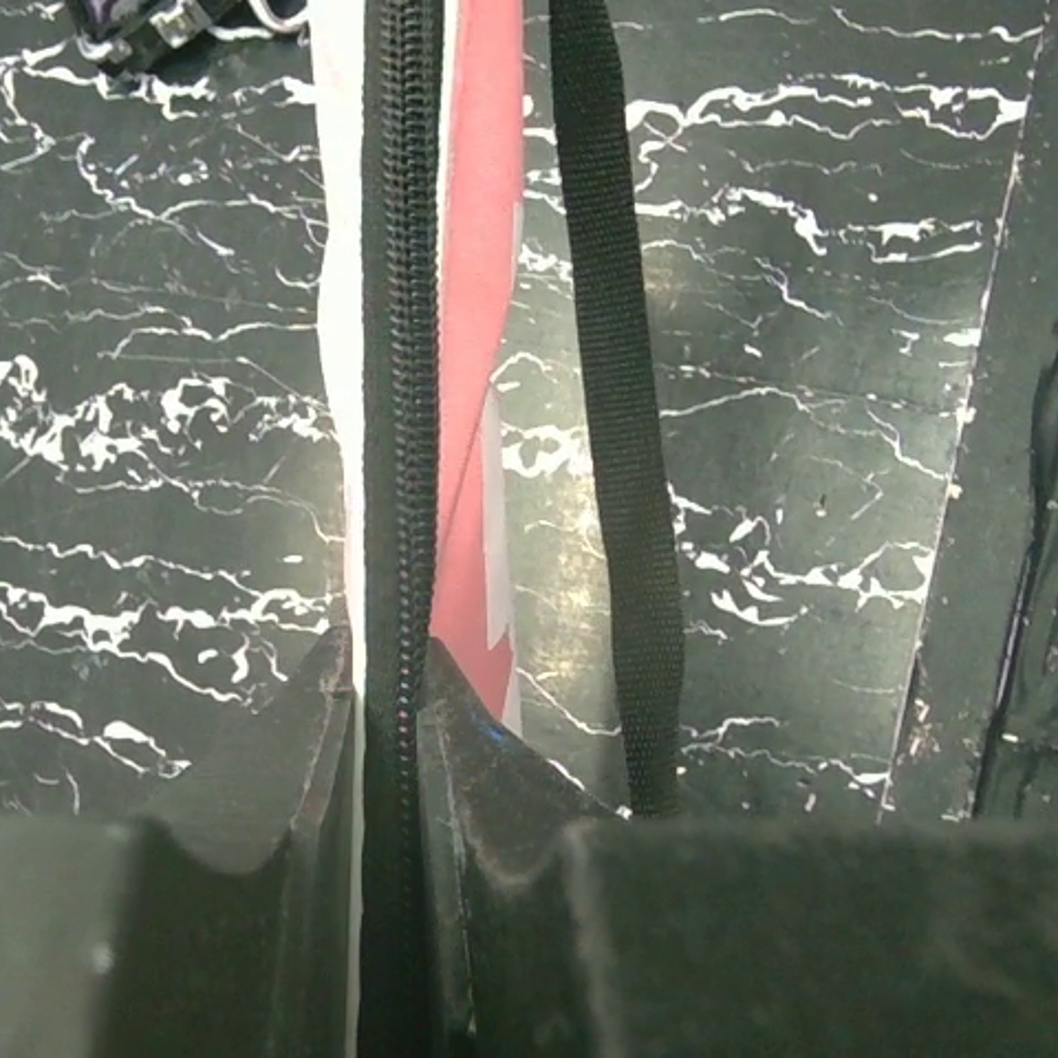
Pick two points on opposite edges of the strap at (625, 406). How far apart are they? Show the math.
Real size ≈ 1.8 cm
Endpoints: (587, 411), (657, 403)
Size in the image = √((657 − 587)² + (411 − 403)²) = 70 px
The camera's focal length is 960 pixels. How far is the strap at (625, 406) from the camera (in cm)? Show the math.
Distance from the camera = focal length × real size ÷ size in the image = 960 × 1.8 ÷ 70 = 24.7 cm
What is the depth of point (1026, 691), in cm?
38.8
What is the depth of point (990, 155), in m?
0.417
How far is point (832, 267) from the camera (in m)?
0.432
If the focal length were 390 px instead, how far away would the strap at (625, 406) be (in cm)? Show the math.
Distance from the camera = focal length × real size ÷ size in the image = 390 × 1.8 ÷ 70 = 10.0 cm
